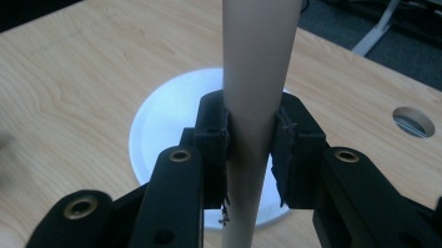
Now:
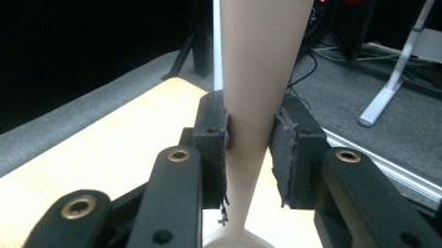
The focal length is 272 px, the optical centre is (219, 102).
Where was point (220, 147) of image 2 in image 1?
on the gripper
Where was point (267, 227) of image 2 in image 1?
hidden
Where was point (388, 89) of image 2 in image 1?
[378, 29]
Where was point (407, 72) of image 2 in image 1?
[397, 16]
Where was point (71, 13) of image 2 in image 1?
out of view
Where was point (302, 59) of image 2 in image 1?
out of view
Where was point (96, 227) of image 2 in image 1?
on the gripper
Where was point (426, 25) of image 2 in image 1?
out of view
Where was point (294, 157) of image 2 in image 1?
on the gripper
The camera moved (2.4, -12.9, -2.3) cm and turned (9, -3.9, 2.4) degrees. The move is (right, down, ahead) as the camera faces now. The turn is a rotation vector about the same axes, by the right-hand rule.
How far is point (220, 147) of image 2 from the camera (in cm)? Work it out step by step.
Match in image 1: it moves with the camera, so can't triangulate
Estimated depth ≈ 7.7 cm
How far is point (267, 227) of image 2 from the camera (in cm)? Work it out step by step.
Match in image 1: hidden, so can't triangulate
Estimated depth ≈ 37.5 cm
